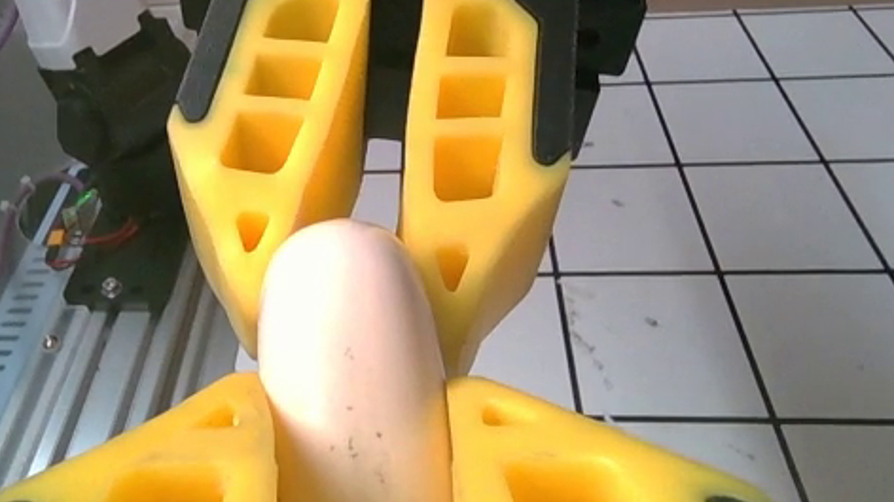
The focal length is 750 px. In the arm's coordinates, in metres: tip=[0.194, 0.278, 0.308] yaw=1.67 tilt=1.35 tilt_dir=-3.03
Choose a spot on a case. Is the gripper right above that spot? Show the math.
Case: pixel (345, 328)
Spot straight below the gripper: (364, 422)
Gap right in the image ≈ -0.001 m
Gap up in the image ≈ 0.001 m
Image right, in the arm's axes = (cos(yaw), sin(yaw)) = (cos(1.67), sin(1.67)) = (-0.099, 0.995)
Image up, in the arm's axes = (-sin(yaw), cos(yaw)) = (-0.995, -0.099)
Move = gap right * image right + gap up * image up = -0.001 * (-0.099, 0.995) + 0.001 * (-0.995, -0.099) = (-0.001, -0.001) m
Target = tip + move = (0.194, 0.278) + (-0.001, -0.001) = (0.193, 0.277) m
Distance to move = sqrt((-0.001)^2 + (-0.001)^2) = 0.001 m
Lined up (within 0.02 m)? 0.001 < 0.02, so yes
